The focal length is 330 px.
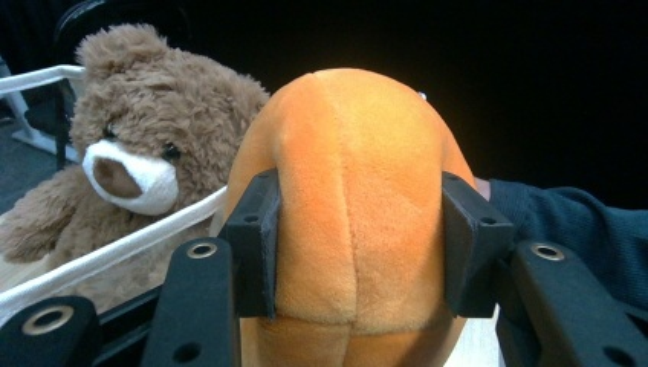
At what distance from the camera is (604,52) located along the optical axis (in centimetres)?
89.6

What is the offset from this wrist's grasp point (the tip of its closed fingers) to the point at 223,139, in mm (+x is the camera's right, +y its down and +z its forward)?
(-77, -37, 109)

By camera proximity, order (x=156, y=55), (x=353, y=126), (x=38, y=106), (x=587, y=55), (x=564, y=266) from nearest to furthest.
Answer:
1. (x=564, y=266)
2. (x=353, y=126)
3. (x=156, y=55)
4. (x=587, y=55)
5. (x=38, y=106)

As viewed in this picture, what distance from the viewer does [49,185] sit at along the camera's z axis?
0.27 meters

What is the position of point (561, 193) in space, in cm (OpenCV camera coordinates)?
(29.8, 1.2, 41.3)

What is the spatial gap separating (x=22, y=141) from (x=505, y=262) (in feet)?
7.20

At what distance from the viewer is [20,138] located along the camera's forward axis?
1.63 m

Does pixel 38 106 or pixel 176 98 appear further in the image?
pixel 38 106

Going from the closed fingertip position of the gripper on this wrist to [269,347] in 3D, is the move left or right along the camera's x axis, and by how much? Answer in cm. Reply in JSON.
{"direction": "left", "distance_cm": 2.4}

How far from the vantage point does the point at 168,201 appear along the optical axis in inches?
8.67

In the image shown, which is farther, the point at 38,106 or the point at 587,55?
the point at 38,106

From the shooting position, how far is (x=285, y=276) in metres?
0.08

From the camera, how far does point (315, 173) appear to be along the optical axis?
0.288 feet

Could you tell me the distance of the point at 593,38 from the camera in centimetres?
88.8

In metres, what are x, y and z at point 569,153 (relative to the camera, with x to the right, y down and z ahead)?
(0.809, -0.101, 1.087)

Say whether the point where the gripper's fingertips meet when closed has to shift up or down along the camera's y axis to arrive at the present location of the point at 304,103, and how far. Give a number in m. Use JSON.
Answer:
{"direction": "up", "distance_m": 0.031}

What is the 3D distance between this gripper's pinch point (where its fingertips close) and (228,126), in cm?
14.0

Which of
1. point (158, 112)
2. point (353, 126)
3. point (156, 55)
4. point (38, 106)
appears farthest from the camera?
point (38, 106)

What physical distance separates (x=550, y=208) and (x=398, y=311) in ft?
1.33

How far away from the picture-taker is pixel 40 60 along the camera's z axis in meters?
1.79

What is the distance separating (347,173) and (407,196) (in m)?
0.02

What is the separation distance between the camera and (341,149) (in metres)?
0.09

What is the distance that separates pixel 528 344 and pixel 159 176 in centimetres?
20.4

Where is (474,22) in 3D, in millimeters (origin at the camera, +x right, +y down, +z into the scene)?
(440, -474, 965)

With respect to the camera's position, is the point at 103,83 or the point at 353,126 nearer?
the point at 353,126

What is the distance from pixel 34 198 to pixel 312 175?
0.29m

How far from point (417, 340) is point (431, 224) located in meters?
0.03
